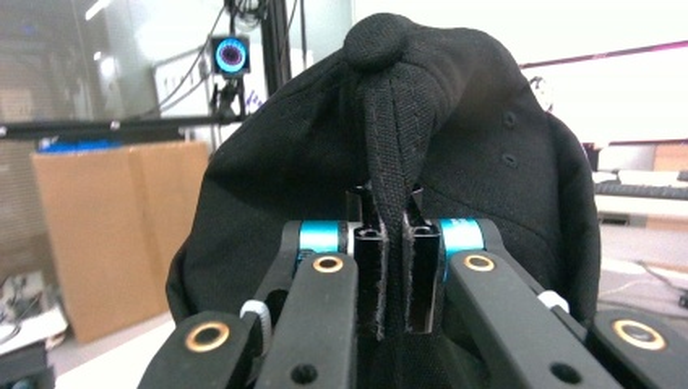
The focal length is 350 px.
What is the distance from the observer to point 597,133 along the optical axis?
1437 millimetres

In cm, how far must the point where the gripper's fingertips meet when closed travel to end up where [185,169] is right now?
206.3

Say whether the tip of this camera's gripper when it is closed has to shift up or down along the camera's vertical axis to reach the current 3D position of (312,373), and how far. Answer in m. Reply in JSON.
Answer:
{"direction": "down", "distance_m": 0.018}

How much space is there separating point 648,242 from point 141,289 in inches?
95.82

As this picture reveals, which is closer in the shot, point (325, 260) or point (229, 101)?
point (325, 260)

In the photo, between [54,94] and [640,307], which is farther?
[54,94]

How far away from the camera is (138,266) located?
6.038ft

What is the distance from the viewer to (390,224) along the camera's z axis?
0.297ft

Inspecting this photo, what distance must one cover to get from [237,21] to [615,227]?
182.2cm

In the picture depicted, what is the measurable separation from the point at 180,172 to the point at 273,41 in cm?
94.4

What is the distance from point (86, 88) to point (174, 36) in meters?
0.664

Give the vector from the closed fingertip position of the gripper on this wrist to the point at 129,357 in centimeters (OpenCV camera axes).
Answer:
(-34.8, 25.2, 44.0)

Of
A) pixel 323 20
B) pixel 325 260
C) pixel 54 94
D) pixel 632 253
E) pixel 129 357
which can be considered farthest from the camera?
pixel 323 20

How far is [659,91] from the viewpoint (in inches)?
51.71

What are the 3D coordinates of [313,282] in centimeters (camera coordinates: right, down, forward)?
(-0.6, 1.7, 6.6)

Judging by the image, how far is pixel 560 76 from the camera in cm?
146.8

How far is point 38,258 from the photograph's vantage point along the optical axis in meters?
2.016

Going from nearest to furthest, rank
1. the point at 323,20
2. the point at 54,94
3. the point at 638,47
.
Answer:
the point at 638,47
the point at 54,94
the point at 323,20

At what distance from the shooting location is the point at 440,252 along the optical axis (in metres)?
0.084

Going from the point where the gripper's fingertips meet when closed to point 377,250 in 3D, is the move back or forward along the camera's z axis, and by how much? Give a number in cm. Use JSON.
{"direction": "back", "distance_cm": 2.8}

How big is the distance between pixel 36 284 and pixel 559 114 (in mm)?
2854

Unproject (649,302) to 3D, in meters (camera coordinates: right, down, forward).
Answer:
(1.561, 0.555, 1.788)

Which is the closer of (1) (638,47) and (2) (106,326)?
(1) (638,47)

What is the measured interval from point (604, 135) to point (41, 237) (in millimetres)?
2908

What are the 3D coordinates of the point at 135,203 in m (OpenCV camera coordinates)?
(-1.069, 0.049, 1.799)

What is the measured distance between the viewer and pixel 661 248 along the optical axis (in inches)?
58.83

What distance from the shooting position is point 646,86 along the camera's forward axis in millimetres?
1329
